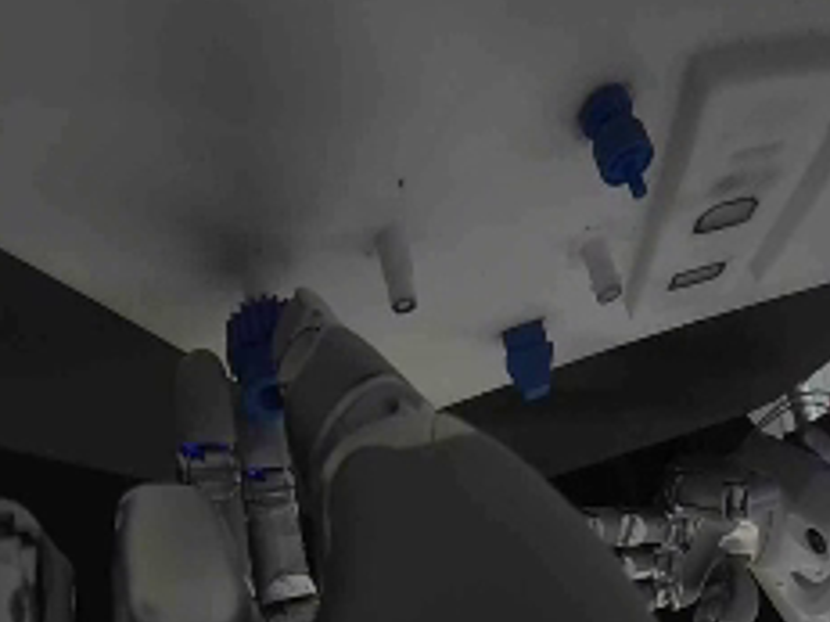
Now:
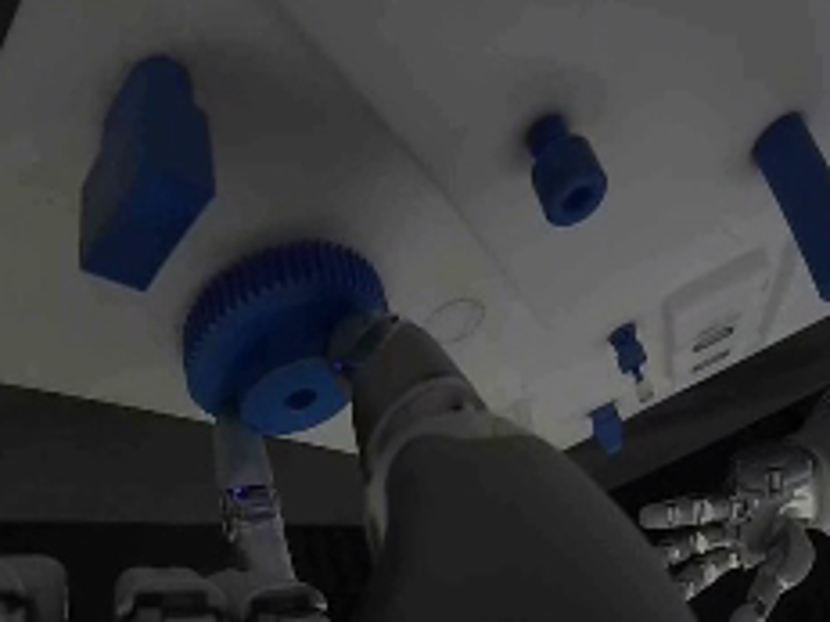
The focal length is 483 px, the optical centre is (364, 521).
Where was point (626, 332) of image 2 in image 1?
[618, 106]
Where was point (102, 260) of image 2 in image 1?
moved
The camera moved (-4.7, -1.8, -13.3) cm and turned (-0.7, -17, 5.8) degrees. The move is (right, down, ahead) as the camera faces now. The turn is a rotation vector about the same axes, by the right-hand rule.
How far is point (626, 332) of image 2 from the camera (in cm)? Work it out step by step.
In image 1: (618, 106)
Lens distortion: too large to triangulate
Depth by eye ≈ 20.3 cm
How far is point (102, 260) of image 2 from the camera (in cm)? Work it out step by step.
In image 1: it moved, so can't triangulate
Depth by eye ≈ 6.6 cm
